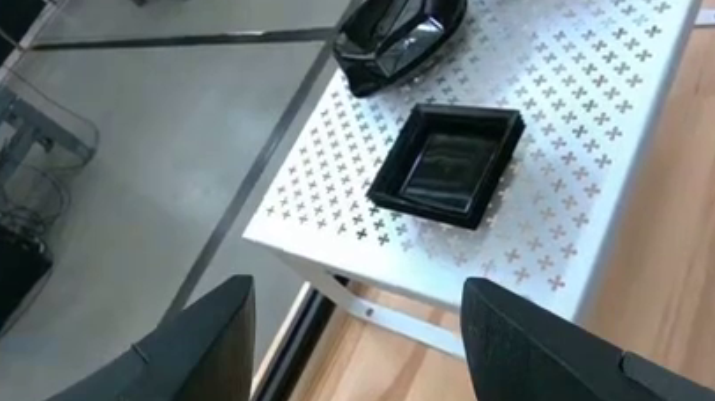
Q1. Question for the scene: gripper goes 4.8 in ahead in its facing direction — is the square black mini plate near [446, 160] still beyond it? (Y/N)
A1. Y

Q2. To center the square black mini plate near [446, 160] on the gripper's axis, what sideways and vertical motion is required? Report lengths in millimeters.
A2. 57 mm right / 22 mm down

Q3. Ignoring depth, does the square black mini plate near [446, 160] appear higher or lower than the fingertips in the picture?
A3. higher

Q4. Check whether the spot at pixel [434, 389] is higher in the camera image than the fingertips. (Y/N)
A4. N

